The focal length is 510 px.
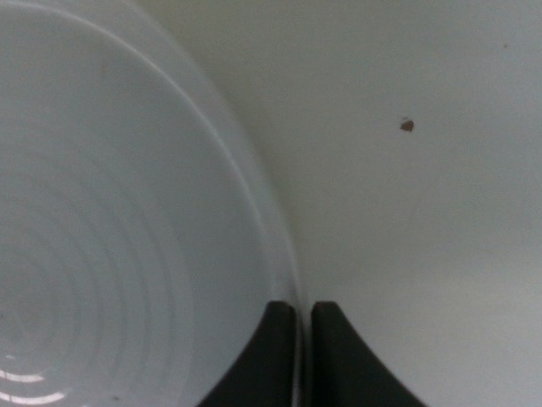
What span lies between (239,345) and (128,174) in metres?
0.07

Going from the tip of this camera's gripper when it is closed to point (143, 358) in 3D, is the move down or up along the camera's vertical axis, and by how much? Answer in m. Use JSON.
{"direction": "down", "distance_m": 0.021}

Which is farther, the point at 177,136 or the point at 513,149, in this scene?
the point at 177,136

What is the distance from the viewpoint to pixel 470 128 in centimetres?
13.8

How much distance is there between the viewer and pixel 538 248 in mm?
138

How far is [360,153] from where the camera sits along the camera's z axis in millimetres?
146

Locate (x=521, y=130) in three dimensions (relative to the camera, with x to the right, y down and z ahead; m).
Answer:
(0.066, -0.019, 0.136)

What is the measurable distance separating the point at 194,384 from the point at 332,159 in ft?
0.29

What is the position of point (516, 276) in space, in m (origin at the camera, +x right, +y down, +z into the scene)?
(0.067, 0.020, 0.140)

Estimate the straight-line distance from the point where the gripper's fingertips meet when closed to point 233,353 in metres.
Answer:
0.06

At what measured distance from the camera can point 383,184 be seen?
14.5 cm

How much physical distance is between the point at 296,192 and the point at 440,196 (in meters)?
0.04

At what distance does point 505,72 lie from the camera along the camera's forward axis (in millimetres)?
135

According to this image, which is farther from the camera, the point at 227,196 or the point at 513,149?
the point at 227,196

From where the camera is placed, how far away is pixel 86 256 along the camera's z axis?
17.1 centimetres

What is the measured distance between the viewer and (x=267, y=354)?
9.0cm

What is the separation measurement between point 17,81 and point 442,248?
141 millimetres

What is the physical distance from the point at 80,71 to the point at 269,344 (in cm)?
11.3

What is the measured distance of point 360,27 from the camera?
14.1 cm

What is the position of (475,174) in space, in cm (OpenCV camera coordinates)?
(5.6, -0.8, 14.0)

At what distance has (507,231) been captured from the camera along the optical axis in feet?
0.46

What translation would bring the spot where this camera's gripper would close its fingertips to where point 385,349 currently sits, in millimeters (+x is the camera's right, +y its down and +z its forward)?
(26, 11, 29)

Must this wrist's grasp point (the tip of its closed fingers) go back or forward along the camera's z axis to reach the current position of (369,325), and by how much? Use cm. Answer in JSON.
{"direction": "forward", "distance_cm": 3.0}

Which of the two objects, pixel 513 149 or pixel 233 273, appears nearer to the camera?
pixel 513 149

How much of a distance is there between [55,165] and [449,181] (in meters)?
0.12
